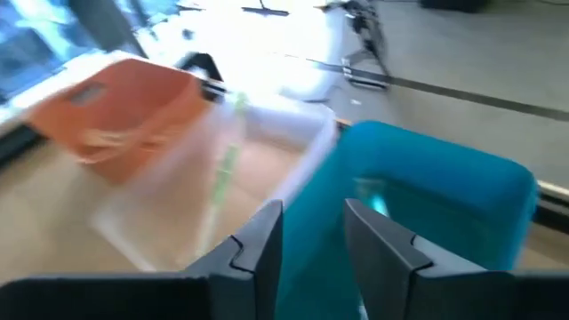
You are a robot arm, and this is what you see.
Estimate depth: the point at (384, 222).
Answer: About 83 mm.
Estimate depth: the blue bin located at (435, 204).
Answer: About 233 mm.
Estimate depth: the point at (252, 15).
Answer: About 2947 mm.
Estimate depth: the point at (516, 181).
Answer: About 183 mm.
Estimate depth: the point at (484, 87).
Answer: About 1570 mm.
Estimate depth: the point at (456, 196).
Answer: About 224 mm.
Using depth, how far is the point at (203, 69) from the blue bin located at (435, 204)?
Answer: About 395 mm.
